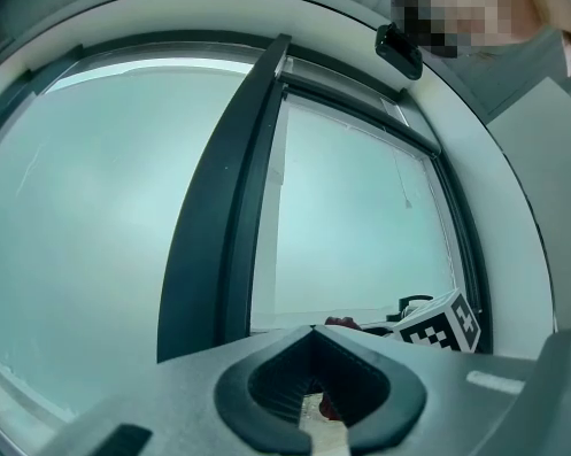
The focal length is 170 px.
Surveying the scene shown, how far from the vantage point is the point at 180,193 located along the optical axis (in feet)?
1.199

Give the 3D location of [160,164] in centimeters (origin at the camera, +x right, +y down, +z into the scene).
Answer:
(-31.1, -15.9, 38.2)

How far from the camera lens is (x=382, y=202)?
1.719 ft

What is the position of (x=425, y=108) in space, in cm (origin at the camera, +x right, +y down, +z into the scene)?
(85.4, -79.1, 78.5)

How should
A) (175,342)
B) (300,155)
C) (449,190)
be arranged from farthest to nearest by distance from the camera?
(449,190) → (300,155) → (175,342)

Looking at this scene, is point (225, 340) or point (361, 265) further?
point (361, 265)

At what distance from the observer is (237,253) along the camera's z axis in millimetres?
276

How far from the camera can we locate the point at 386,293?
40.1 cm

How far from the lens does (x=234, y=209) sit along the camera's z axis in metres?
0.292

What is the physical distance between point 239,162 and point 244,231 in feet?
0.416

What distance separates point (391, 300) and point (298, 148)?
523mm

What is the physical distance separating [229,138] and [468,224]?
0.902m

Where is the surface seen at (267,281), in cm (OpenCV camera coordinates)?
(-4.0, 11.2, 35.1)

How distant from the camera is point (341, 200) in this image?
482 millimetres

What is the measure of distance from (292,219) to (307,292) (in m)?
0.174

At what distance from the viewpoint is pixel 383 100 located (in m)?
1.019

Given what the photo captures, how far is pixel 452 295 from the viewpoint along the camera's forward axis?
12.4cm

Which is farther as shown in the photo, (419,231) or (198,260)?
(419,231)

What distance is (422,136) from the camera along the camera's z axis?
2.087 ft

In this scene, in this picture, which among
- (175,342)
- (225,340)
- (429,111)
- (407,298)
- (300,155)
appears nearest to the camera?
(175,342)

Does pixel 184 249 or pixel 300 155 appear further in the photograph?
pixel 300 155

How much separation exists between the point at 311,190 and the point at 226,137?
249 millimetres

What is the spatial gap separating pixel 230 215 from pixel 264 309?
197mm
